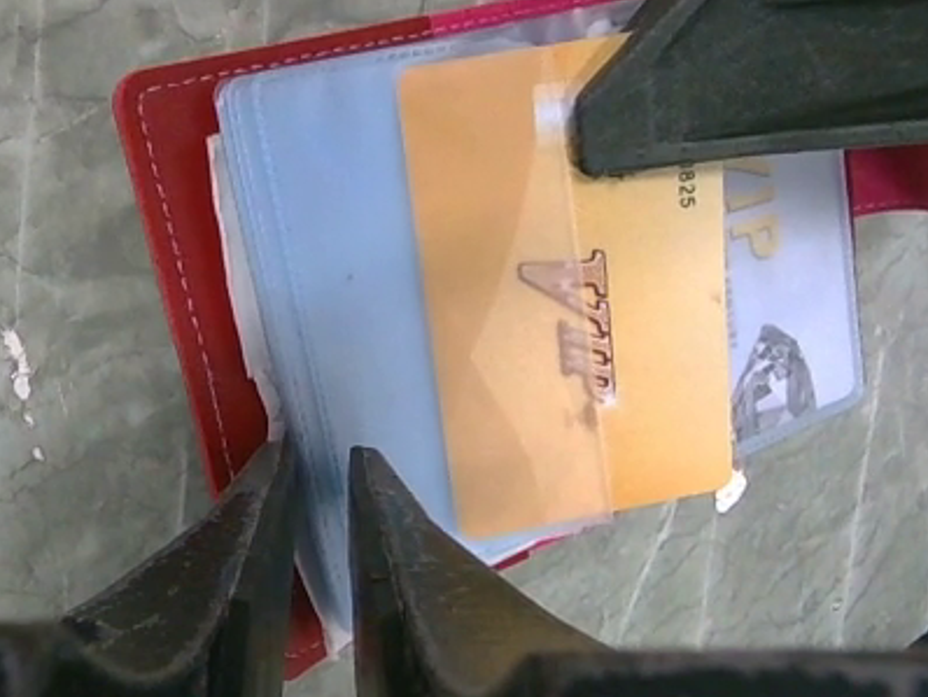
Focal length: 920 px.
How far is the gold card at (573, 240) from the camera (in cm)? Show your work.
Actual span ≈ 8.3 cm
Endpoints: (546, 48), (612, 510)
Apparent span = √((612 - 546)² + (510 - 48)²) = 467 px
Depth = focal length · actual span / apparent span = 920 · 8.3 / 467 = 16.4 cm
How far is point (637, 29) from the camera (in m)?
0.147
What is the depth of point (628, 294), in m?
0.160
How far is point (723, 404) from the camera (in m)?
0.168
